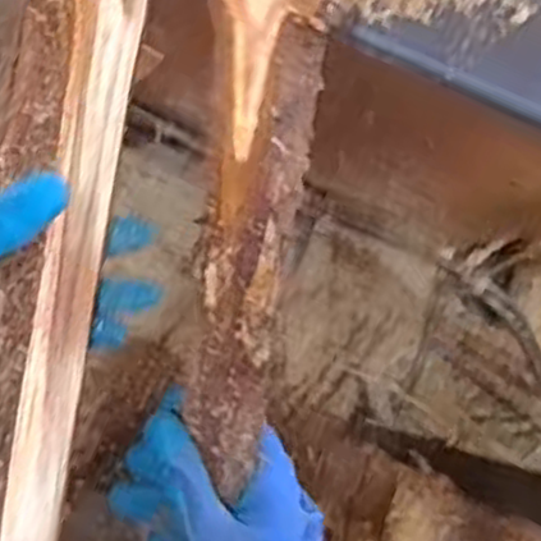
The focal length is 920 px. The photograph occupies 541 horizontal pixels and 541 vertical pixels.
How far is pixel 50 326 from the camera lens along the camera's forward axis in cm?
45.2

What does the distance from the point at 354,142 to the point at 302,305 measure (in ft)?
1.251

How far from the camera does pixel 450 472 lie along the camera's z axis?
904mm

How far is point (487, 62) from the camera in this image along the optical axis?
1.707ft

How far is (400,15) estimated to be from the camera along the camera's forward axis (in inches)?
20.34

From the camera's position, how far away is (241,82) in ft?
1.432

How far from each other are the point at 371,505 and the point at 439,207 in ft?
0.986

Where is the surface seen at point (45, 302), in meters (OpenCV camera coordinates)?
(-0.109, 0.015, 0.446)

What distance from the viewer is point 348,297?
133.5 centimetres

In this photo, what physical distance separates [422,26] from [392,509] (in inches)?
17.46

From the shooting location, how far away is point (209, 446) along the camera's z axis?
479 millimetres

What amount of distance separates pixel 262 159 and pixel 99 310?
0.125m

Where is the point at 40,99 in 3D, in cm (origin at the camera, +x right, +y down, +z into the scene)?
(-11.2, -8.3, 43.3)

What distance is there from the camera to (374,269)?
1.327 metres

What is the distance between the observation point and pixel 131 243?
504mm

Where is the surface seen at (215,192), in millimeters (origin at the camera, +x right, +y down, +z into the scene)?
(-27, -39, 454)
